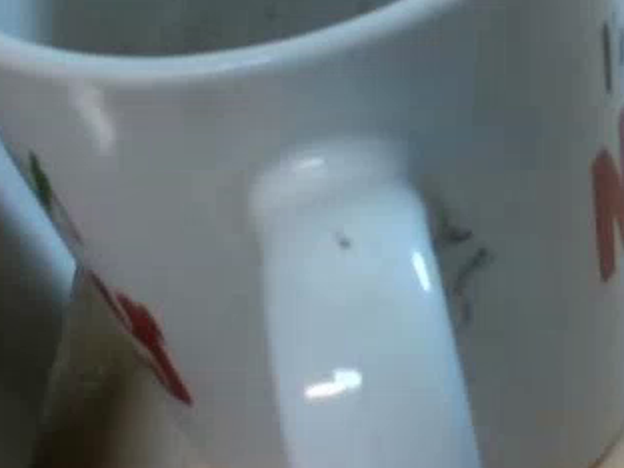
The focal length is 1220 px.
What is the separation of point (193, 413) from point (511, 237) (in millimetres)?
54

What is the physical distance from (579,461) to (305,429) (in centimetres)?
8.3

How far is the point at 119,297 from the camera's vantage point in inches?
5.97

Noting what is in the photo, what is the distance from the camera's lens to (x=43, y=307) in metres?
0.192

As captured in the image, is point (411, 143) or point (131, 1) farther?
point (131, 1)

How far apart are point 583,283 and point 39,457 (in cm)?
10.3

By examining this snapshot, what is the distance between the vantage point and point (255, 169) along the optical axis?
12.3 centimetres

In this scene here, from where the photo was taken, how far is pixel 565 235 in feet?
0.473

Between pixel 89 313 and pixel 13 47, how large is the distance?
0.109 meters

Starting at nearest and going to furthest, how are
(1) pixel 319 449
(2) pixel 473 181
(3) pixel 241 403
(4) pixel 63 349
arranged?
(1) pixel 319 449, (2) pixel 473 181, (3) pixel 241 403, (4) pixel 63 349

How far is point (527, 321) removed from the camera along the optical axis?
0.149 meters

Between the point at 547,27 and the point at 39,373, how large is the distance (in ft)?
0.325

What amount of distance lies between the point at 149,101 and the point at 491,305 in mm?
48

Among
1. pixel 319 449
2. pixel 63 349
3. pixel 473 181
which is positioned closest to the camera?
pixel 319 449

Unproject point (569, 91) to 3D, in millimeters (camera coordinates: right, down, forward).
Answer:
(28, -16, 132)

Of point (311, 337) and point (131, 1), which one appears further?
point (131, 1)

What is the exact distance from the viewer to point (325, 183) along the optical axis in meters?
0.119

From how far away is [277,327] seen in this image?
111mm

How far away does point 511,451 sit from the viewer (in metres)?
0.165

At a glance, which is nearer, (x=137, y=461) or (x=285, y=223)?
(x=285, y=223)

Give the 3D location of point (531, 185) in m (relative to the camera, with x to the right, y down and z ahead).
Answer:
(0.024, -0.006, 0.135)

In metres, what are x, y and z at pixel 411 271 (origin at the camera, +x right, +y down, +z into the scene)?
(0.009, 0.003, 0.111)

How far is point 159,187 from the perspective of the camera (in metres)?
0.128
